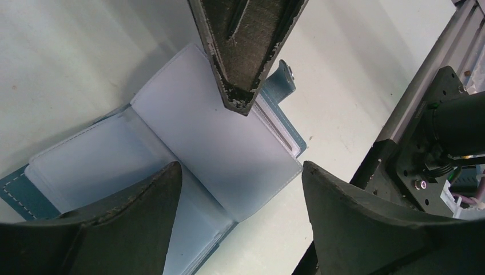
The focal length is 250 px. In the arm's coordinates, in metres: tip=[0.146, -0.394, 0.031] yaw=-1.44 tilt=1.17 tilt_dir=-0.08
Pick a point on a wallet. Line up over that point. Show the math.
Wallet: at (236, 151)
Going straight down, the gripper lands at: (241, 167)
Gap right in the picture ≈ -0.004 m
Gap up in the picture ≈ 0.009 m
Picture right, in the arm's axes = (cos(yaw), sin(yaw)) = (cos(-1.44), sin(-1.44)) = (0.130, -0.991)
Picture up, in the arm's axes = (-sin(yaw), cos(yaw)) = (0.991, 0.130)
Move = gap right × picture right + gap up × picture up = -0.004 × (0.130, -0.991) + 0.009 × (0.991, 0.130) = (0.008, 0.005) m
New position = tip + move = (0.146, -0.394) + (0.008, 0.005) = (0.154, -0.389) m
Distance to move = √(0.008² + 0.005²) = 0.009 m
Lined up already (within 0.02 m)? 0.009 < 0.02, so yes
